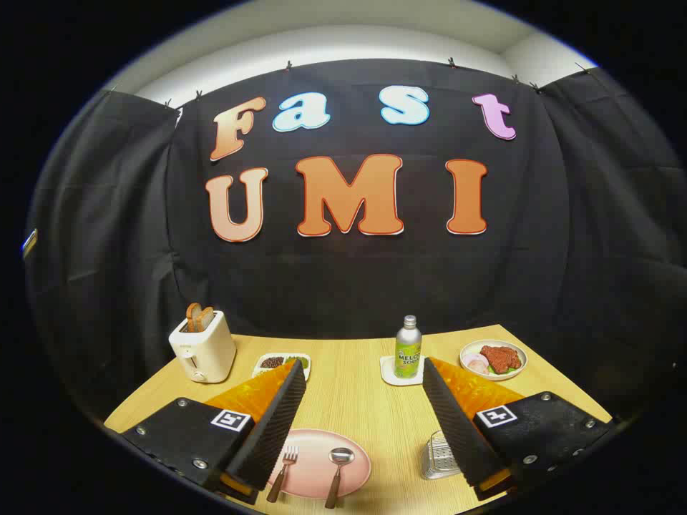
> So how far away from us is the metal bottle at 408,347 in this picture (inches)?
18.2
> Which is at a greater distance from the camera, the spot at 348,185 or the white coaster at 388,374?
spot at 348,185
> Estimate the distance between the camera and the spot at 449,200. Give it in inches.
28.3
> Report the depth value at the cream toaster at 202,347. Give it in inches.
17.4
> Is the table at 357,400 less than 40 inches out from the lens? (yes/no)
yes
